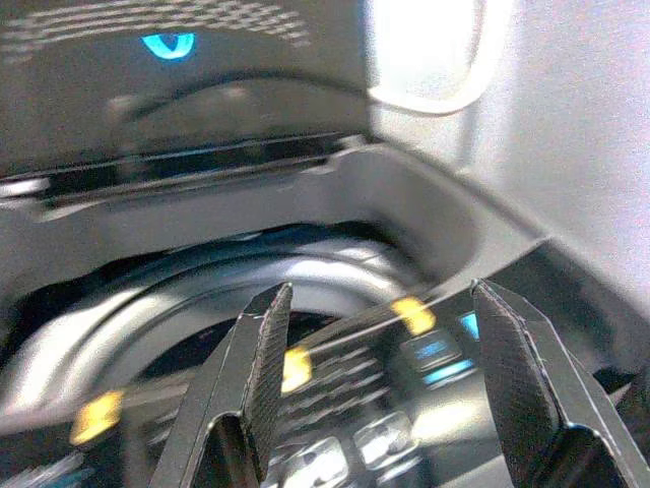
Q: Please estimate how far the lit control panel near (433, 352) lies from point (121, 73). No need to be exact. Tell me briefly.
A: ~40 centimeters
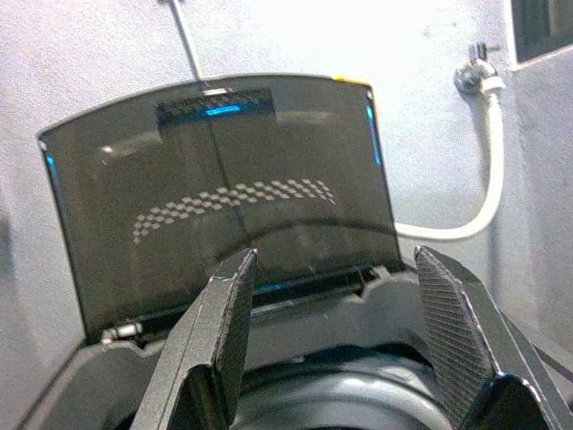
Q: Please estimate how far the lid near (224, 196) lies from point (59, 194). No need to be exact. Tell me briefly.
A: ~21 centimeters
